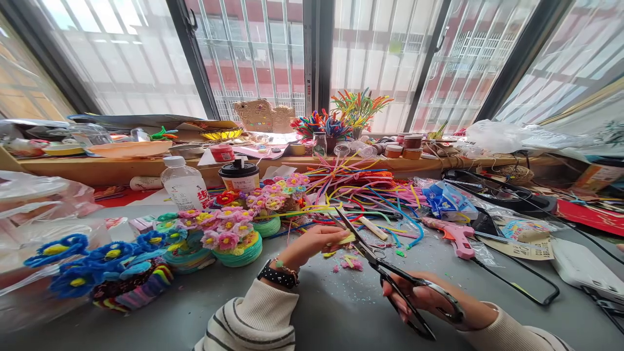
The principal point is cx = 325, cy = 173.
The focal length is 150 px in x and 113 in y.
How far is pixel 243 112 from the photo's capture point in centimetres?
102.5

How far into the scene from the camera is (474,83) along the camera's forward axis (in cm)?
112.0

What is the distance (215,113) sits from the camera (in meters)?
1.017

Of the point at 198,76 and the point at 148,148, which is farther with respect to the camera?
the point at 198,76

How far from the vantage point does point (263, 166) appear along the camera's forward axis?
1.789ft

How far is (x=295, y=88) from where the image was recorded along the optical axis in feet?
3.313

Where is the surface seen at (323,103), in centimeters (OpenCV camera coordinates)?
(-1.1, -60.3, 100.7)

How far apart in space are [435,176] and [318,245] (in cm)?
63.5

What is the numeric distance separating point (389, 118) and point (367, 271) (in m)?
1.238

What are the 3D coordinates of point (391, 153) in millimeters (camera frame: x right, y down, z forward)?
(265, -107, 622)

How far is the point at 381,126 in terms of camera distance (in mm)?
1176

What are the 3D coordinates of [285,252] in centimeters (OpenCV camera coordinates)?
(-5.8, 15.3, 22.2)

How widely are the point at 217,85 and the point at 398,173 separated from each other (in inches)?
49.22

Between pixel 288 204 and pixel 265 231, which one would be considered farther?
pixel 288 204

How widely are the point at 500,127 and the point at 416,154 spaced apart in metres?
0.480

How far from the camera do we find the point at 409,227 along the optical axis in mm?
390

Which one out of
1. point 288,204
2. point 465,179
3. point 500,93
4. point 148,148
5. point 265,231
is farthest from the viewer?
point 500,93

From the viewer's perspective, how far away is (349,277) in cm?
27.1

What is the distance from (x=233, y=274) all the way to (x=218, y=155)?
395 millimetres

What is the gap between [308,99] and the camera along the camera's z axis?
40.18 inches

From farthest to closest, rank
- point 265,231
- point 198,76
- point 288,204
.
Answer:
point 198,76, point 288,204, point 265,231

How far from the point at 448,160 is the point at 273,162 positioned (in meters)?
0.688

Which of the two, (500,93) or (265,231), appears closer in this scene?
(265,231)
